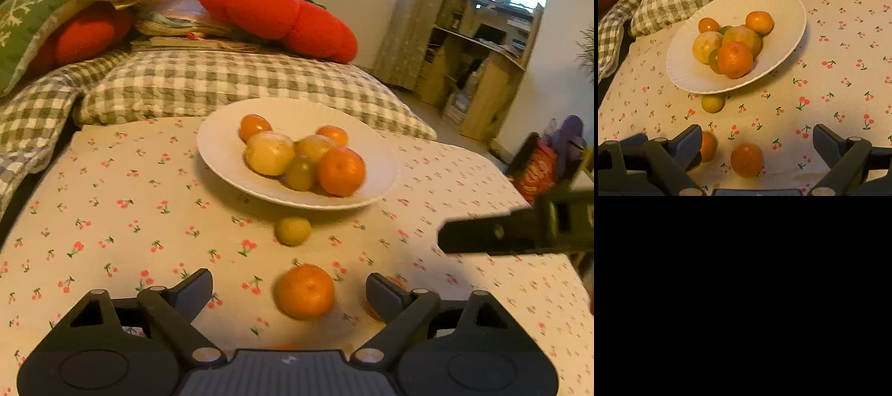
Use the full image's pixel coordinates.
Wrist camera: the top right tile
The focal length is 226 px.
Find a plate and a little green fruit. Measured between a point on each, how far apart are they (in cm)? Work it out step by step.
Plate: pixel (686, 76), depth ≈ 29.5 cm
Little green fruit: pixel (713, 102), depth ≈ 27.2 cm
Offset in the image plane ≈ 5.3 cm
Depth offset = 29.5 - 27.2 = 2.3 cm
Distance = sqrt(offset in the image plane^2 + depth offset^2) = sqrt(5.3^2 + 2.3^2) = 5.8 cm
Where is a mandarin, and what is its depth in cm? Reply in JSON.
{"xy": [747, 159], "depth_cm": 20.5}
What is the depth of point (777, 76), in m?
0.28
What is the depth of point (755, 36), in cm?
28.8
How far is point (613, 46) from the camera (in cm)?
42.9
